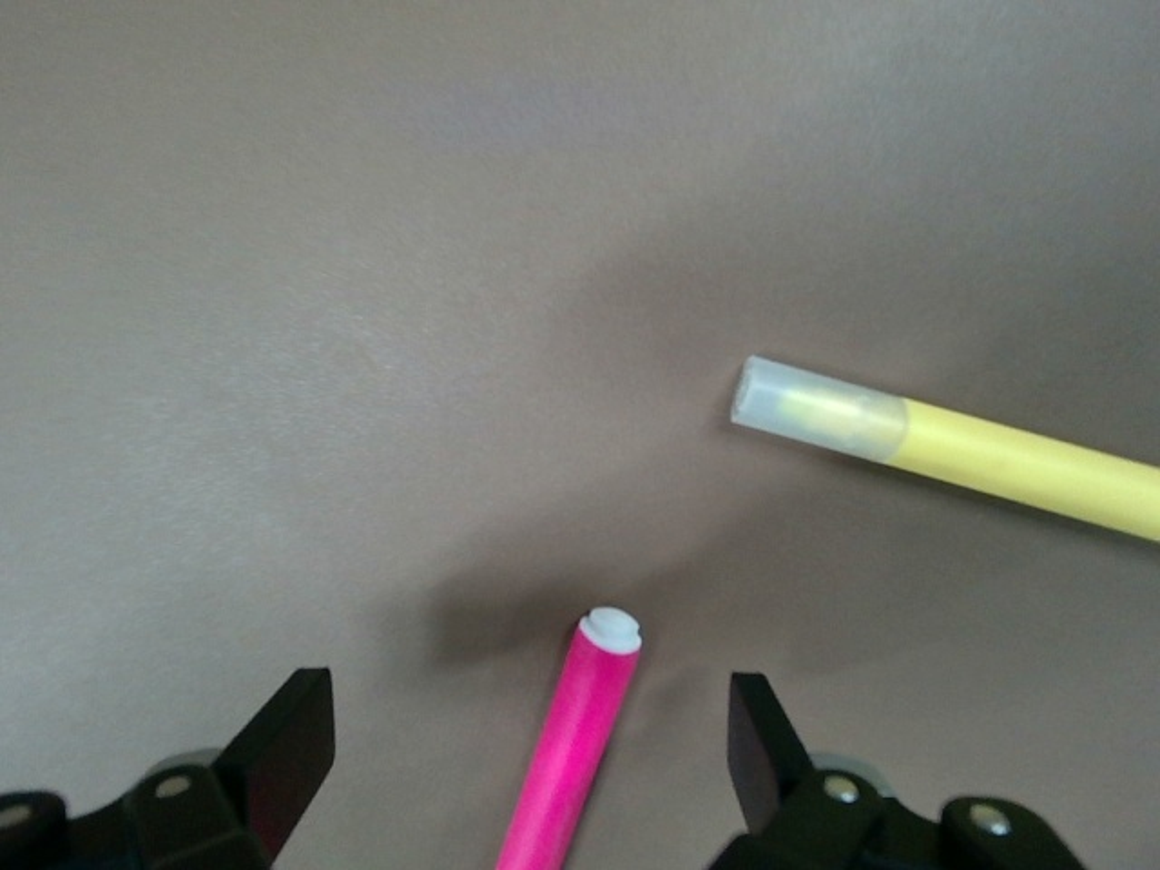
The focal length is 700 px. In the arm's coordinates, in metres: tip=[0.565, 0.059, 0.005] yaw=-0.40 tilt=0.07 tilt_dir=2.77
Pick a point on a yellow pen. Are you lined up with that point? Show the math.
Yellow pen: at (945, 448)
Spot straight below the gripper: (545, 665)
Error right in the picture ~ 0.092 m
Error up in the picture ~ 0.056 m
Picture right, in the arm's axes = (cos(yaw), sin(yaw)) = (cos(-0.40), sin(-0.40)) = (0.921, -0.389)
Picture up, in the arm's axes = (-sin(yaw), cos(yaw)) = (0.389, 0.921)
Move = error right * picture right + error up * picture up = 0.092 * (0.921, -0.389) + 0.056 * (0.389, 0.921) = (0.107, 0.016) m
New position = tip + move = (0.565, 0.059) + (0.107, 0.016) = (0.672, 0.075) m
Distance to move = sqrt(0.107**2 + 0.016**2) = 0.108 m
Lined up (within 0.02 m)? 0.108 >= 0.02, so no
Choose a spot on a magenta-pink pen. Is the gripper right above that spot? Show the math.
Magenta-pink pen: at (575, 742)
Spot straight below the gripper: (545, 665)
Error right in the picture ~ 0.008 m
Error up in the picture ~ -0.016 m
Picture right, in the arm's axes = (cos(yaw), sin(yaw)) = (cos(-0.40), sin(-0.40)) = (0.921, -0.389)
Picture up, in the arm's axes = (-sin(yaw), cos(yaw)) = (0.389, 0.921)
Move = error right * picture right + error up * picture up = 0.008 * (0.921, -0.389) + (-0.016) * (0.389, 0.921) = (0.001, -0.018) m
New position = tip + move = (0.565, 0.059) + (0.001, -0.018) = (0.566, 0.041) m
Distance to move = sqrt(0.001**2 + (-0.018)**2) = 0.018 m
Lined up (within 0.02 m)? 0.018 < 0.02, so yes
